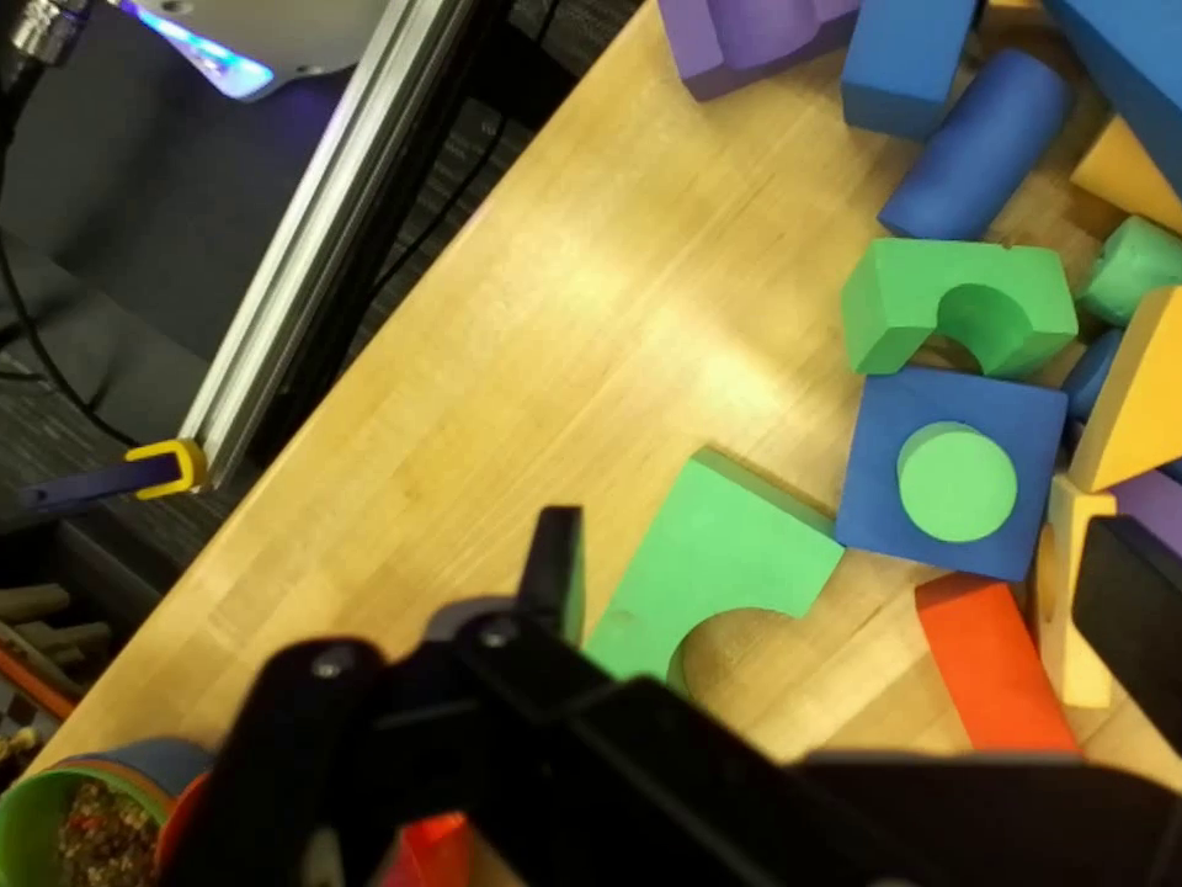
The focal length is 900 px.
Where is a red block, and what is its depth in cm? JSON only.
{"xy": [995, 670], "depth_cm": 36.1}
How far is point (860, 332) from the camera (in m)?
0.34
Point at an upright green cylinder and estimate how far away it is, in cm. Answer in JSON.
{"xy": [958, 481], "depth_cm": 30.8}
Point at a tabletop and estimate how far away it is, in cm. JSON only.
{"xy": [619, 359], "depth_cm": 41.7}
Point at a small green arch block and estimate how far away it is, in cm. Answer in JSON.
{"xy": [952, 264], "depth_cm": 33.3}
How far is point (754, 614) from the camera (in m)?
0.42
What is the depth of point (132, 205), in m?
0.49
